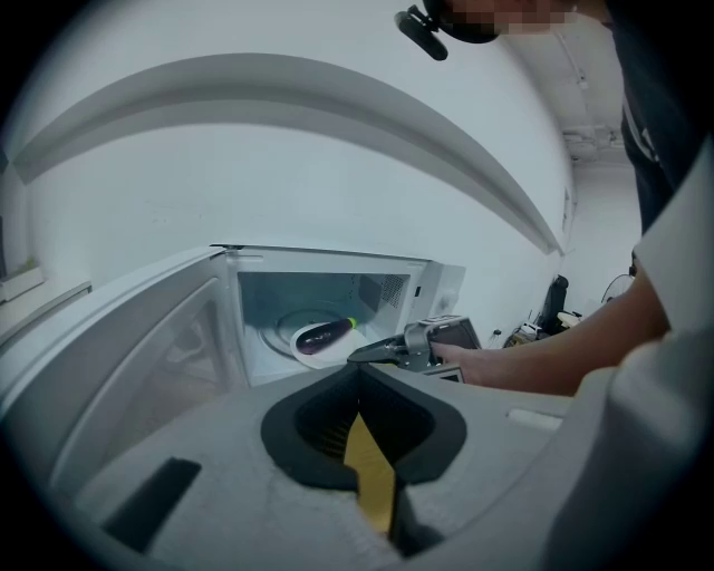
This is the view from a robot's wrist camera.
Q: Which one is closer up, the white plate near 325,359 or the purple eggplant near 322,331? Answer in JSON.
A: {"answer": "white plate"}
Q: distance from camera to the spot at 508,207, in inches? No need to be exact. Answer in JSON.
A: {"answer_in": 35}
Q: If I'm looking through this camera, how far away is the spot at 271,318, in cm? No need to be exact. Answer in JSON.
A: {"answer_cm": 39}
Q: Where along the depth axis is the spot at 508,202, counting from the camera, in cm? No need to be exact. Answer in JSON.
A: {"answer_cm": 86}
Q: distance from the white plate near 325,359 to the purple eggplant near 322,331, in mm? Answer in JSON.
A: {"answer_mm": 66}
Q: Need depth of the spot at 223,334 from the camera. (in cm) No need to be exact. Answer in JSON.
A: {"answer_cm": 15}
